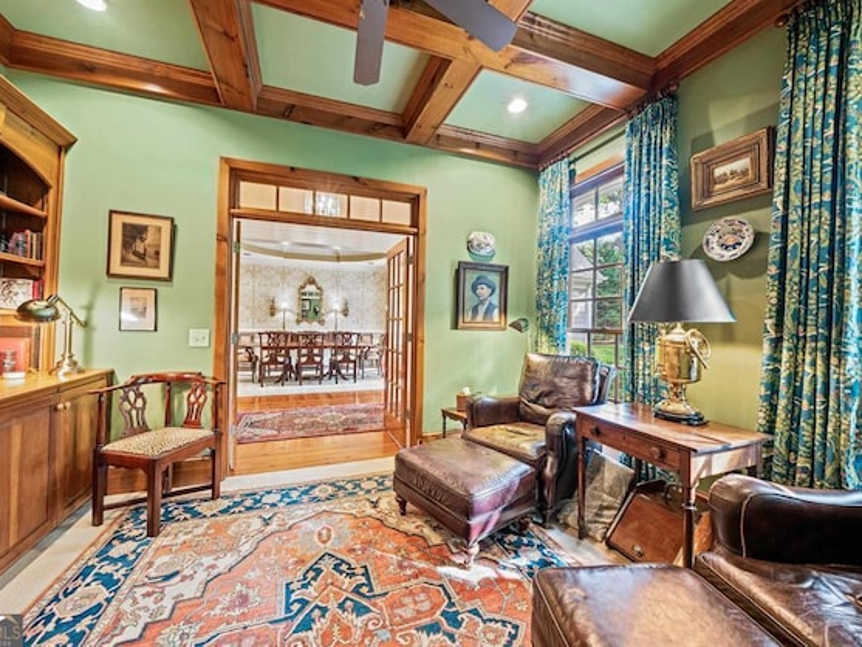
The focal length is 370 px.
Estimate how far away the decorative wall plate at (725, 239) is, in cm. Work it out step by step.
Endpoints: (702, 238), (755, 238)
Real span ≈ 30.3 cm
Apparent span = 755 - 702 = 53 px
Depth = focal length × real span / apparent span = 370 × 30.3 / 53 = 211.5 cm
